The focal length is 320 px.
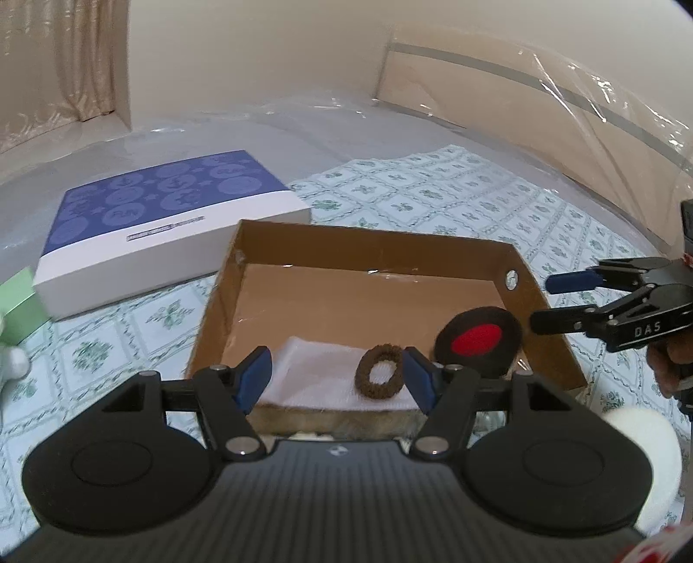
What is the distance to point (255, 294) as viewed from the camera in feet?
1.127

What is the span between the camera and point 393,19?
4.072 ft

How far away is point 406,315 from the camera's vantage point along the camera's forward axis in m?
0.344

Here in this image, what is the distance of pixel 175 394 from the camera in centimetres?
8.4

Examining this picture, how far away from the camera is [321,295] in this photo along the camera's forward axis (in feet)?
1.157

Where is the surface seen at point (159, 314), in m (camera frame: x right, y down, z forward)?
(-0.190, 0.043, 0.307)

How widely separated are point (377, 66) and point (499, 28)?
0.657 meters

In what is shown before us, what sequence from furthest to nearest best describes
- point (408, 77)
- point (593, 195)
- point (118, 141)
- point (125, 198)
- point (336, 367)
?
1. point (408, 77)
2. point (593, 195)
3. point (118, 141)
4. point (125, 198)
5. point (336, 367)

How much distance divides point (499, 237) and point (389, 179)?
0.241m

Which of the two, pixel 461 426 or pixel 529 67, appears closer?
pixel 461 426

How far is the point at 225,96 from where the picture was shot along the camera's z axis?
3.332 ft

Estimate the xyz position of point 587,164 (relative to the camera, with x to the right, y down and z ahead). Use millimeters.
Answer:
(948, -416, 901)

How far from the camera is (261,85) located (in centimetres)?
108.3

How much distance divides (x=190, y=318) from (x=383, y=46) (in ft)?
5.273

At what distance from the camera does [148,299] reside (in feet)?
1.049

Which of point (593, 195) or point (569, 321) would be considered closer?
point (569, 321)

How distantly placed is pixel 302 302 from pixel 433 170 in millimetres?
537

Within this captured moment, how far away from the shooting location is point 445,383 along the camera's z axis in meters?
0.099

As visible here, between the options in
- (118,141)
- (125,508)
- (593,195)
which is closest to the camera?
(125,508)

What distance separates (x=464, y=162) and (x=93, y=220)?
34.57 inches

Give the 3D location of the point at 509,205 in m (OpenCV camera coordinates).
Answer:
(0.385, -0.153, 0.639)

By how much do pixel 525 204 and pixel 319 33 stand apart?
3.530ft

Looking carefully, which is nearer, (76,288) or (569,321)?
(569,321)
